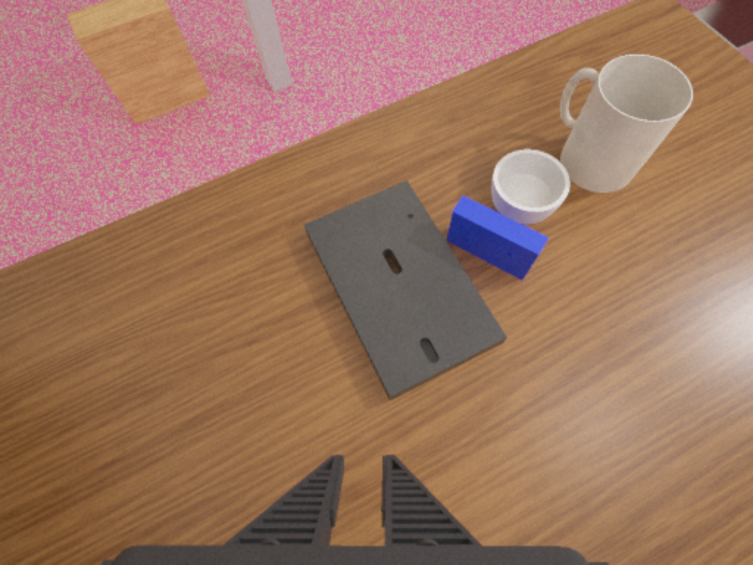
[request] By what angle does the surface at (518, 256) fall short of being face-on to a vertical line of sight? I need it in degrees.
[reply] 90
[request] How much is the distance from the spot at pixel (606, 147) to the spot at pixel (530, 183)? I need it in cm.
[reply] 9
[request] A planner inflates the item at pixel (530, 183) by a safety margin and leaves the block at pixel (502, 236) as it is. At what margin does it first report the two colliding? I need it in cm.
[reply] 4
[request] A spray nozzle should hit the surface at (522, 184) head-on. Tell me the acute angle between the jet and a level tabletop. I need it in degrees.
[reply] 90
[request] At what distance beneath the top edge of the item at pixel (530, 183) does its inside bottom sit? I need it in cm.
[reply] 3
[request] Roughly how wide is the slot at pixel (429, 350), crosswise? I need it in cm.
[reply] 1
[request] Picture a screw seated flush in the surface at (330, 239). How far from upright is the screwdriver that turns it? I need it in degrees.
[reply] 0
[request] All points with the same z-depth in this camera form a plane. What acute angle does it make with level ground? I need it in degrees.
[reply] 24
